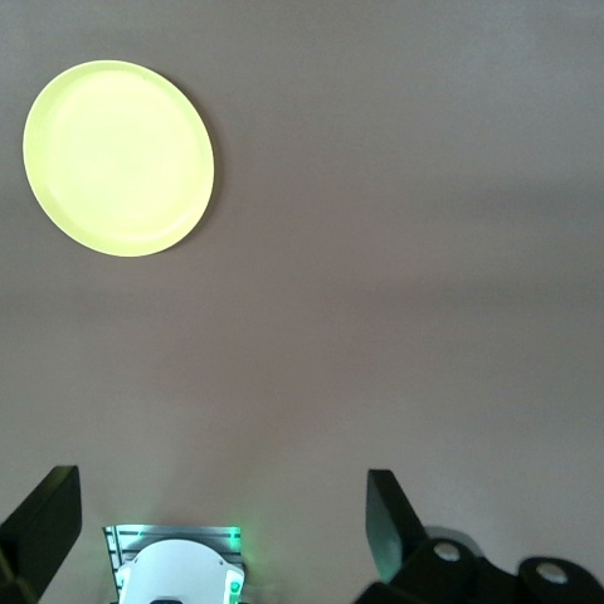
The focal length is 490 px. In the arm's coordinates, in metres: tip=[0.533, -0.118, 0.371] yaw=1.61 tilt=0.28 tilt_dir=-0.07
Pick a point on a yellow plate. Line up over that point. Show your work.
Yellow plate: at (116, 144)
Where the gripper would land: (257, 224)
Offset right in the picture ≈ -0.138 m
Offset up in the picture ≈ 0.081 m
Picture right, in the arm's axes = (cos(yaw), sin(yaw)) = (cos(1.61), sin(1.61)) = (-0.039, 0.999)
Picture up, in the arm's axes = (-sin(yaw), cos(yaw)) = (-0.999, -0.039)
Move = offset right × picture right + offset up × picture up = -0.138 × (-0.039, 0.999) + 0.081 × (-0.999, -0.039) = (-0.076, -0.141) m
Target = tip + move = (0.533, -0.118) + (-0.076, -0.141) = (0.457, -0.259) m
Distance to move = √((-0.076)² + (-0.141)²) = 0.160 m
Lined up to begin with (within 0.02 m)? 0.160 ≥ 0.02, so no
